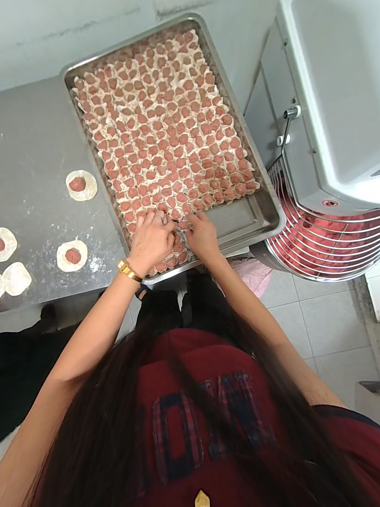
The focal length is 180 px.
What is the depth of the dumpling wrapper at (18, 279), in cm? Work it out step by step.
Endpoints: (4, 290), (27, 269)
True span ≈ 8.5 cm
Span in the image = √((27 − 4)² + (290 − 269)²) = 31 px
Depth = focal length × true span / span in the image = 180 × 8.5 / 31 = 49.4 cm
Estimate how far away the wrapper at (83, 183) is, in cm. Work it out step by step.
Endpoints: (66, 185), (97, 185)
True span ≈ 8.5 cm
Span in the image = 97 − 66 = 31 px
Depth = focal length × true span / span in the image = 180 × 8.5 / 31 = 49.4 cm
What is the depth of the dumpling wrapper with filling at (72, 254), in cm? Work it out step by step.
Endpoints: (72, 240), (72, 272)
True span ≈ 8.4 cm
Span in the image = 272 − 240 = 32 px
Depth = focal length × true span / span in the image = 180 × 8.4 / 32 = 47.2 cm
